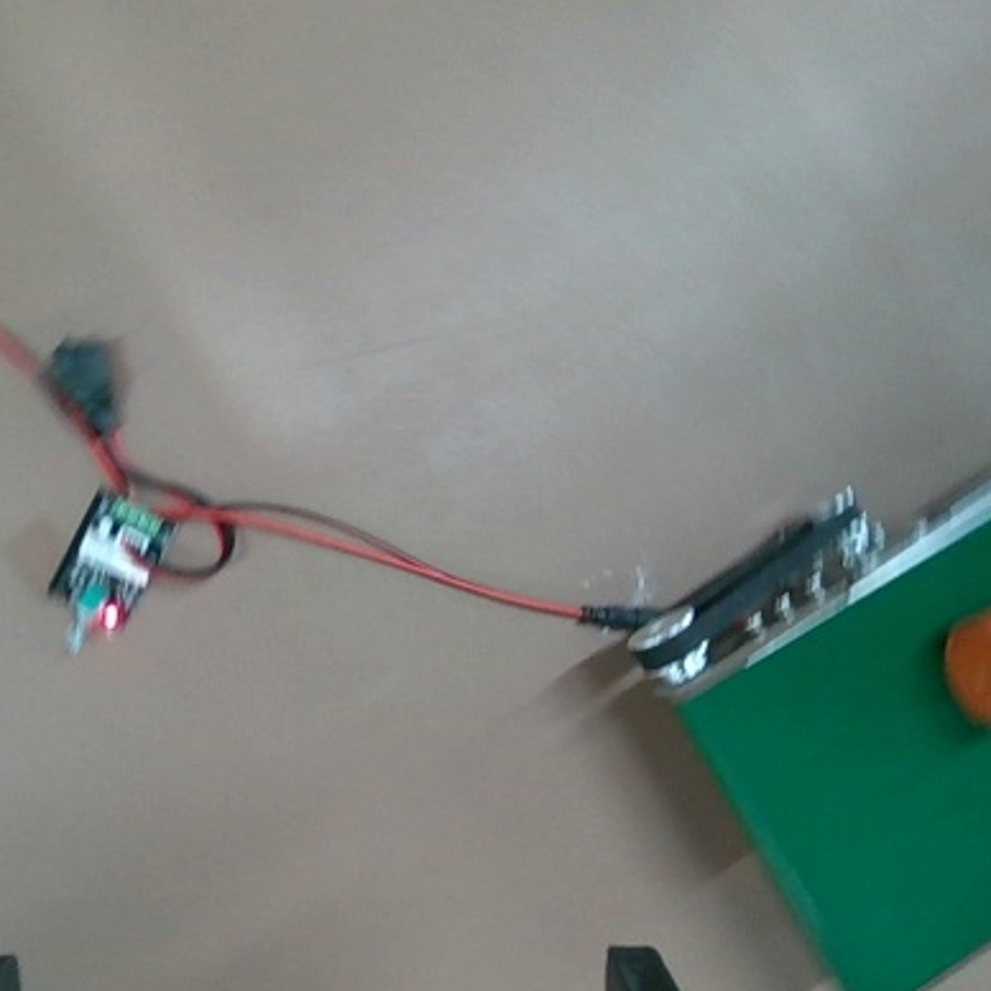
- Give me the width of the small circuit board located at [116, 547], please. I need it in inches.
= 1.4
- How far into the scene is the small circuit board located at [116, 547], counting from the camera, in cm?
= 41.0
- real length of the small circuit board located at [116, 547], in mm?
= 66
